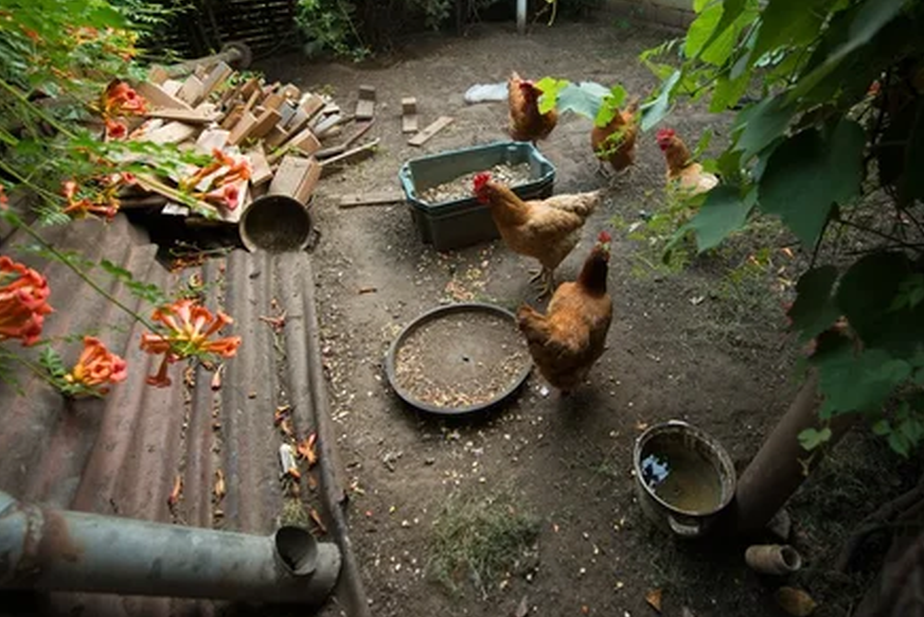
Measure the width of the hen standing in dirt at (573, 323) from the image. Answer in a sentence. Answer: The hen standing in dirt at (573, 323) has a width of 24 cm.
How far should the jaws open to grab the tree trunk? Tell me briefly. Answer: The tree trunk is roughly 11 cm across.
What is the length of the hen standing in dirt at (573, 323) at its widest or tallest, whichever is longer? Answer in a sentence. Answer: At its longest, the hen standing in dirt at (573, 323) measures roughly 44 cm.
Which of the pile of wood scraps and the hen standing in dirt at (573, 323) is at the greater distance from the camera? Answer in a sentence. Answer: Between the pile of wood scraps and the hen standing in dirt at (573, 323), the more distant from the lens is the pile of wood scraps.
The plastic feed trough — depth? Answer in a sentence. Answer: Looking through the camera, the plastic feed trough is about 246 cm away.
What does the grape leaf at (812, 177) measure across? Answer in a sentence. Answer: A grasp on the grape leaf at (812, 177) requires a jaw opening of about 11 cm.
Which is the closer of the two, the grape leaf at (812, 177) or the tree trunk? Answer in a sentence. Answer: Measured from the camera, the closer of the grape leaf at (812, 177) and the tree trunk is the grape leaf.
